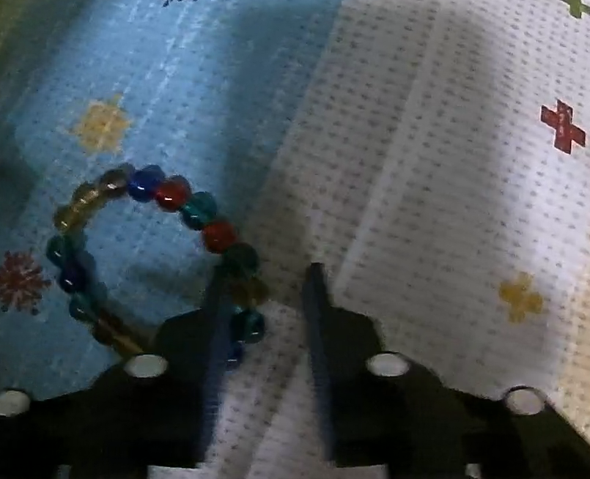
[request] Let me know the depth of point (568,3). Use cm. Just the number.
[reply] 13
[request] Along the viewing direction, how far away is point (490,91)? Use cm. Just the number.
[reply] 13
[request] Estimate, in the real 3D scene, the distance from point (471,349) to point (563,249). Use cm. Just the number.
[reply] 4
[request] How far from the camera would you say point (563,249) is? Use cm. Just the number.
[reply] 12
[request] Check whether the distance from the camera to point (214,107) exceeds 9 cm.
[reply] Yes
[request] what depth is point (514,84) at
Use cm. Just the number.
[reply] 13
